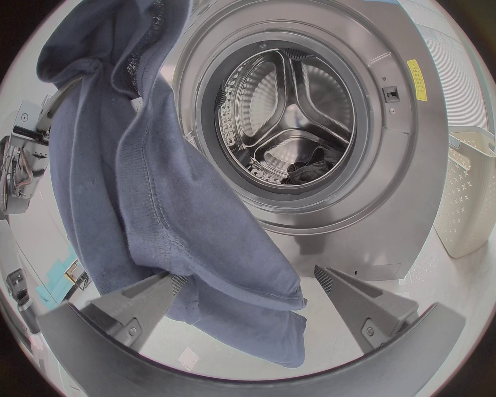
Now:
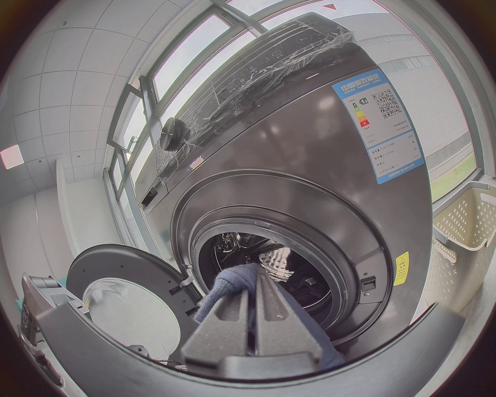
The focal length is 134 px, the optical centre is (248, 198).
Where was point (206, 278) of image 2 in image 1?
[208, 140]
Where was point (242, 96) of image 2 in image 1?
out of view
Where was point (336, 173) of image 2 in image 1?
out of view
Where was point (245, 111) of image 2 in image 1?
out of view
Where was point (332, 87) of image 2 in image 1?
out of view
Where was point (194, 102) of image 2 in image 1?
out of view
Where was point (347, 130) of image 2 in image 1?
out of view
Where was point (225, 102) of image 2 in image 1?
out of view
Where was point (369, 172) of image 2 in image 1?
out of view
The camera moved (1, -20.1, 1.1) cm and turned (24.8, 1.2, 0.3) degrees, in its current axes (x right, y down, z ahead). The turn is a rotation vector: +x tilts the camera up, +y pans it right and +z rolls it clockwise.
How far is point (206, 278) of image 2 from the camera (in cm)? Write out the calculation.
Same point in image 1: (208, 140)
Lens distortion: too large to triangulate
Estimated depth ≈ 29.5 cm
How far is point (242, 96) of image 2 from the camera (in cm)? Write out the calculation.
Same point in image 1: out of view, so can't triangulate
Estimated depth ≈ 13.6 cm
